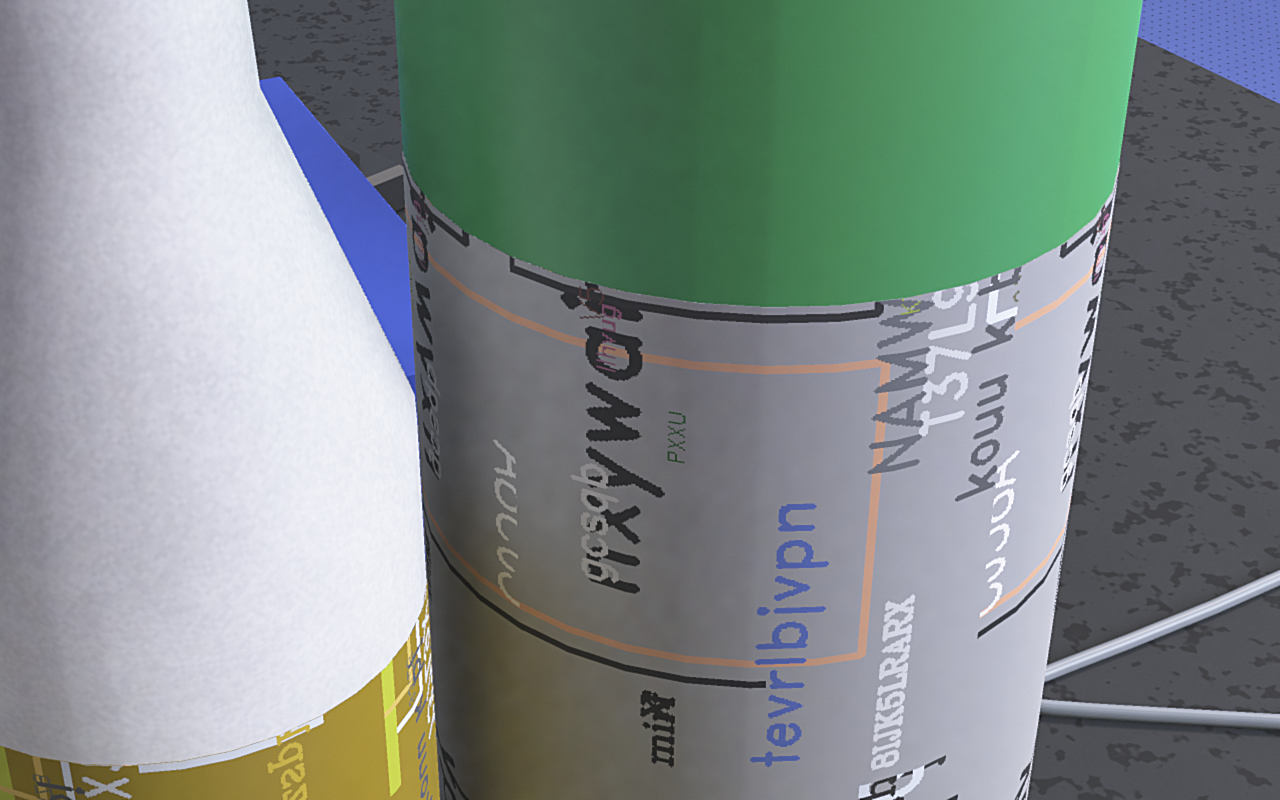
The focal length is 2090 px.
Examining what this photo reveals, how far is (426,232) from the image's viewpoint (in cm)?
24.6

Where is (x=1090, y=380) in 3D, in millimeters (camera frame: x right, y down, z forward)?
(109, -5, 504)

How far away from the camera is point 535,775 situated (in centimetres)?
27.2

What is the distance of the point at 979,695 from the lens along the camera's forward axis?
0.872 feet

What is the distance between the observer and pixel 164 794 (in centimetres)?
22.3

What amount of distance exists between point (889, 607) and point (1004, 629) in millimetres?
23

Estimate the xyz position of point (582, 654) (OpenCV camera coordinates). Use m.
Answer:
(-0.007, 0.031, 0.255)

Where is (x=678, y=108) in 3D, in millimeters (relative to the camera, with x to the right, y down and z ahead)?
(4, -30, 212)

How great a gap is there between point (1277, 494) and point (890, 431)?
258mm

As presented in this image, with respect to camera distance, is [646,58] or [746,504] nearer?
[646,58]

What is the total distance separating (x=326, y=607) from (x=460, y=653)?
0.057 metres

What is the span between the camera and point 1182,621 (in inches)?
16.62

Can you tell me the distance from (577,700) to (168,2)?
10.5 cm

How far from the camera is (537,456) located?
0.244 meters

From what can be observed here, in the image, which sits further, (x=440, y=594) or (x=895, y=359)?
(x=440, y=594)

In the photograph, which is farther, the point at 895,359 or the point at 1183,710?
the point at 1183,710

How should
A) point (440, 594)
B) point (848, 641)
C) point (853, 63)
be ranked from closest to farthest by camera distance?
1. point (853, 63)
2. point (848, 641)
3. point (440, 594)

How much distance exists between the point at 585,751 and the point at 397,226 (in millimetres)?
165

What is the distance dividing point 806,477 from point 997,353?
2.6 centimetres

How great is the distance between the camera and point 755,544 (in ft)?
0.785

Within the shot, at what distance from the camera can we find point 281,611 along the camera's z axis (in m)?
0.217

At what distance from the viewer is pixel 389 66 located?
25.92 inches

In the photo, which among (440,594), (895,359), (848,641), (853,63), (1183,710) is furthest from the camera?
(1183,710)
